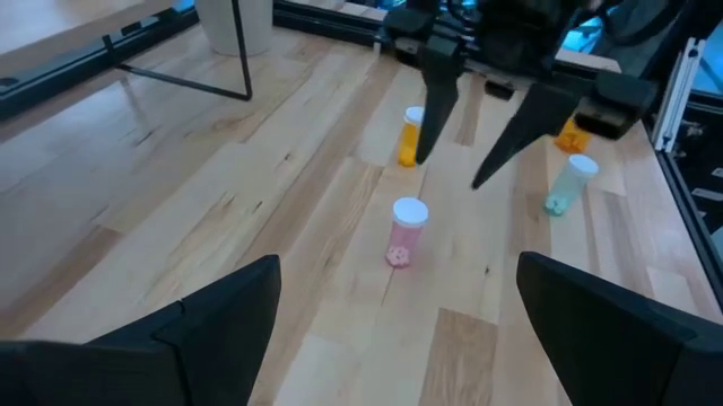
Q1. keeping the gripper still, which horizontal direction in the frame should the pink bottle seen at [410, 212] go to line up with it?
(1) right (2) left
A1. (2)

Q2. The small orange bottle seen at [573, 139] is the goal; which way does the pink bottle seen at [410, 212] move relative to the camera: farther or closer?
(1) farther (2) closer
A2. (1)

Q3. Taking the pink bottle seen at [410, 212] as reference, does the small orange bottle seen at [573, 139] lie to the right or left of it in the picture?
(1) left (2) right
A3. (2)

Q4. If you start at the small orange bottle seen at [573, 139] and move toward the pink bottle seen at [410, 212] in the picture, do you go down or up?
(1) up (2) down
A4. (2)

